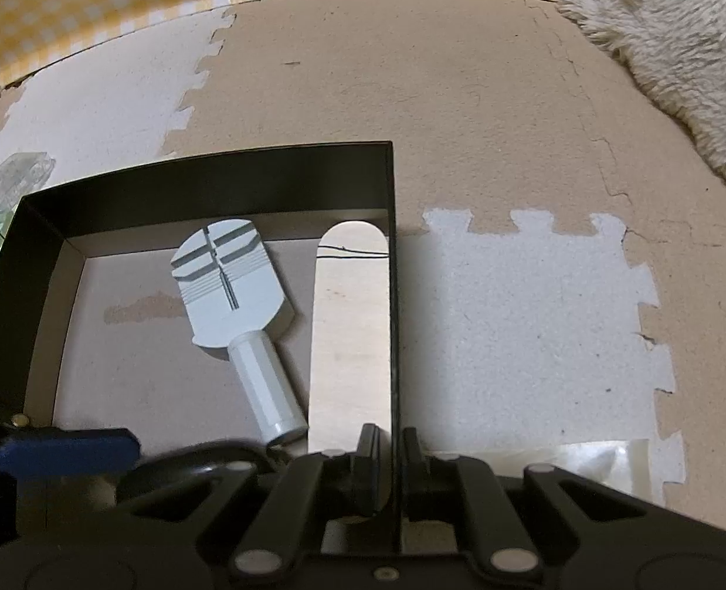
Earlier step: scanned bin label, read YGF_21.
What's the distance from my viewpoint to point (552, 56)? about 29.1 centimetres
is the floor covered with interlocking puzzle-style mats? Yes, it is.
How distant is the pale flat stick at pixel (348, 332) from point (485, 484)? about 11.5 centimetres
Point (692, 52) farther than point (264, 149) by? about 2.7 centimetres
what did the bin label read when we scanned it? YGF_21
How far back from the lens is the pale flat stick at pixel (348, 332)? about 18.8 centimetres
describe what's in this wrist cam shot A dark-sided open box on a beige and off-white foam puzzle mat holds a grey plastic tool with a slotted head, a pale flat stick with rounded ends and a dark object, with black gripper jaws at the bottom edge.
